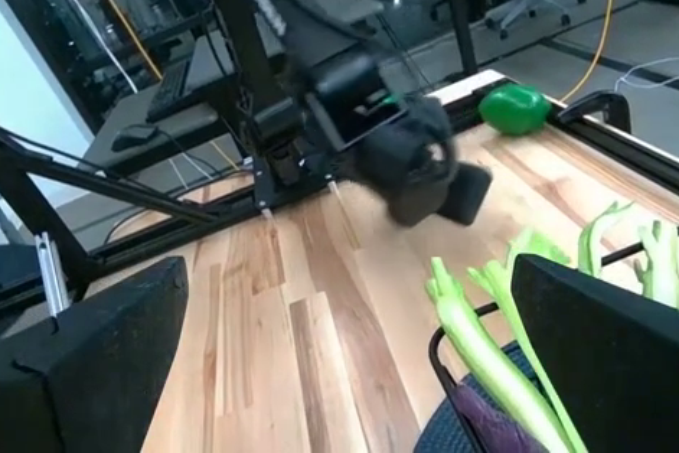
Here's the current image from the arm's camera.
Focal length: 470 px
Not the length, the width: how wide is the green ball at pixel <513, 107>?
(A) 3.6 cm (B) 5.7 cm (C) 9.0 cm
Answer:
C
